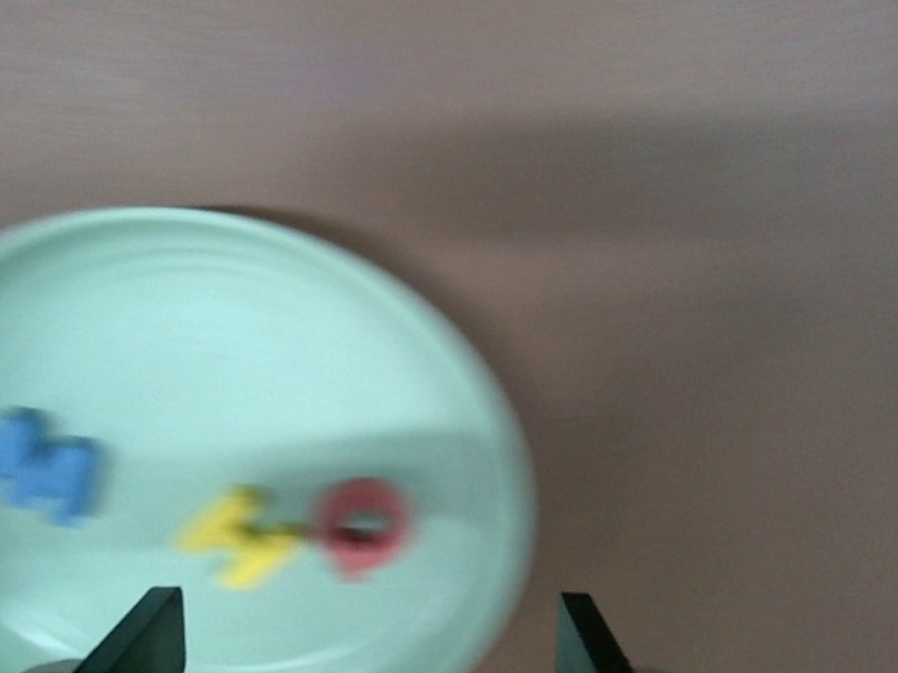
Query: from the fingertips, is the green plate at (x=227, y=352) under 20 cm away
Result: yes
